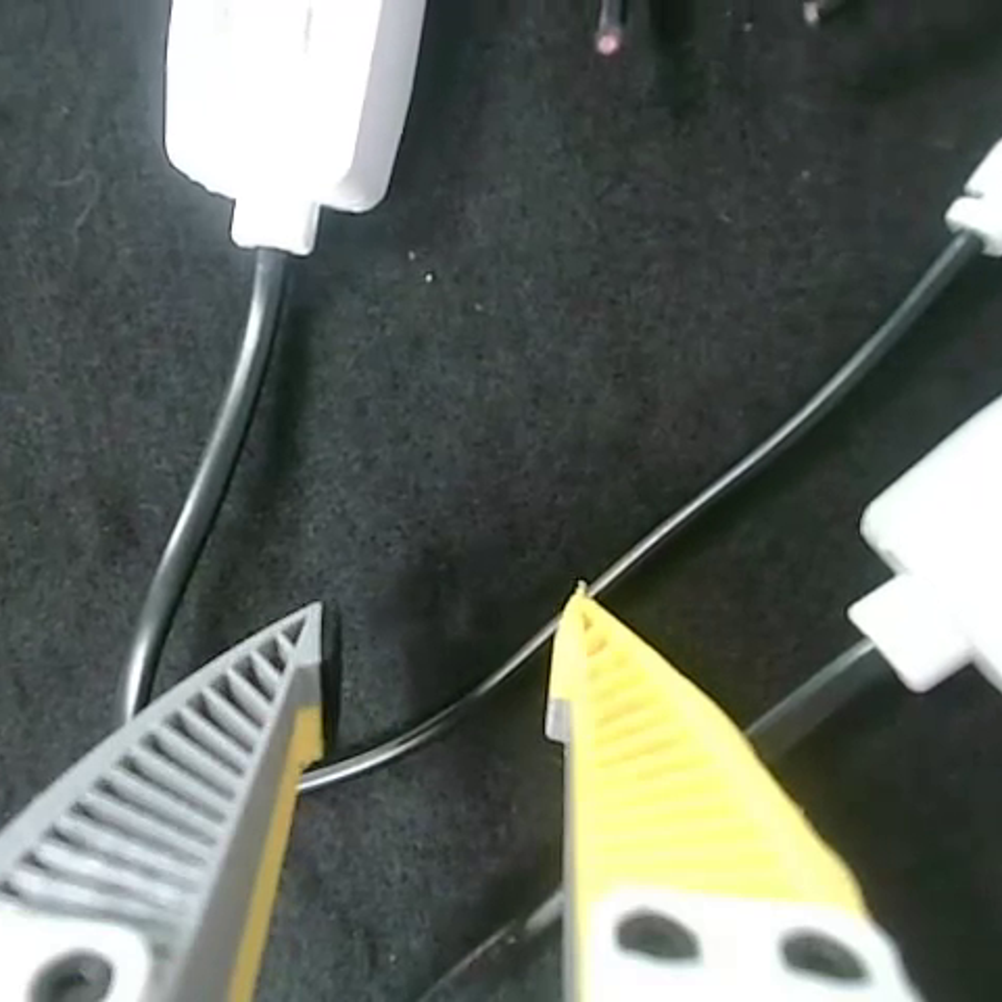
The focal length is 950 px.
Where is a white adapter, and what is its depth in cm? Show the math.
Pixel: (289, 92)
Edges: (165, 127), (401, 127)
Size in pixels = 401 − 165 = 236 px
True size ≈ 3.2 cm
Depth = focal length × true size / size in pixels = 950 × 3.2 / 236 = 12.9 cm
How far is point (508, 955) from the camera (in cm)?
13.3
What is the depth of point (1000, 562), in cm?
10.0
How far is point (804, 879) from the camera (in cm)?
7.7
